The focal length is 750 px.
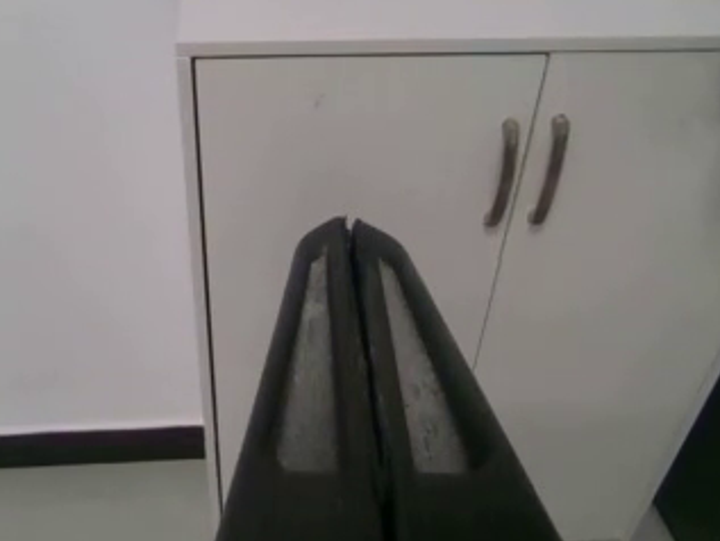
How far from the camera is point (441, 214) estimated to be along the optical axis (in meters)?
0.522

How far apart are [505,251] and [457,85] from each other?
0.466ft

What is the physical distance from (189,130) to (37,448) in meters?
0.668

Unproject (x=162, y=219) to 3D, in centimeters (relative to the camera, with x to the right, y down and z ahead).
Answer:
(-21.0, -5.4, 76.9)

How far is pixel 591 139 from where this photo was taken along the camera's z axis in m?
0.510

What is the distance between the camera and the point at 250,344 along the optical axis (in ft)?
1.828

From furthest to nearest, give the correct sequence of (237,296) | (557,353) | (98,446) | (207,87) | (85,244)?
(98,446), (85,244), (557,353), (237,296), (207,87)

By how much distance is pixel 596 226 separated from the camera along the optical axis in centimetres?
55.6

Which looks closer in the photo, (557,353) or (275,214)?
(275,214)

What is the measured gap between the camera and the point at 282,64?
1.413 feet

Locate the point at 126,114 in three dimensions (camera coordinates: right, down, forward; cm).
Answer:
(-22.4, -14.8, 69.2)

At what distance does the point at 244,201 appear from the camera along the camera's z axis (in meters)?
0.480

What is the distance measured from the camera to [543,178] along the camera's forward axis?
1.709 ft

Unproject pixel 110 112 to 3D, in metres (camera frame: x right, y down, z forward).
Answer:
(-0.239, -0.150, 0.689)

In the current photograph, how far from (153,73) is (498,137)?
346 millimetres

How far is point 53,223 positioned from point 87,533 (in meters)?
0.405

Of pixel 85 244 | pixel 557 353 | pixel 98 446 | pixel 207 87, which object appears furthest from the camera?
pixel 98 446

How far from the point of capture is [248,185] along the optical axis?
474 mm

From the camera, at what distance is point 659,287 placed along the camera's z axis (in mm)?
607

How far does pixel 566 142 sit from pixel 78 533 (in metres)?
0.747

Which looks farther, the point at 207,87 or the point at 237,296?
the point at 237,296

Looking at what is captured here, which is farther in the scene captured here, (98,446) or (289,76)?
(98,446)

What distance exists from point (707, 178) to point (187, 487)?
0.713m
